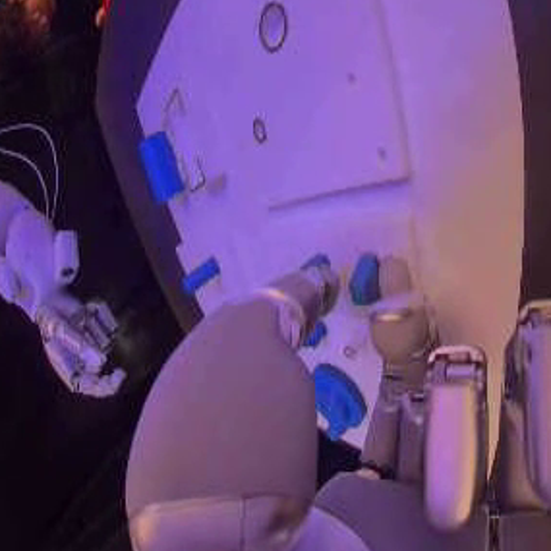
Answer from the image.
Operator: Pixel (x=451, y=70) is how far from pixel (x=519, y=72)?
A: 2.7 centimeters B: 5.8 centimeters
Robot: A: 2.7 centimeters
Operator: Please report the distance between the lens and pixel (x=240, y=205).
A: 4.8 centimeters B: 10.2 centimeters C: 21.7 centimeters
Robot: C: 21.7 centimeters
Operator: Depth-wise, pixel (x=519, y=72) or pixel (x=161, y=186): which comes first?
A: pixel (x=161, y=186) B: pixel (x=519, y=72)
Robot: B: pixel (x=519, y=72)
Operator: Which is nearer in depth, pixel (x=451, y=70) or pixel (x=202, y=238)?
A: pixel (x=451, y=70) B: pixel (x=202, y=238)
Robot: A: pixel (x=451, y=70)
Operator: How far back is pixel (x=370, y=281) relative to pixel (x=478, y=244), as seen by the camera?
A: 3.2 centimeters B: 1.6 centimeters C: 0.8 centimeters D: 0.4 centimeters
Robot: A: 3.2 centimeters
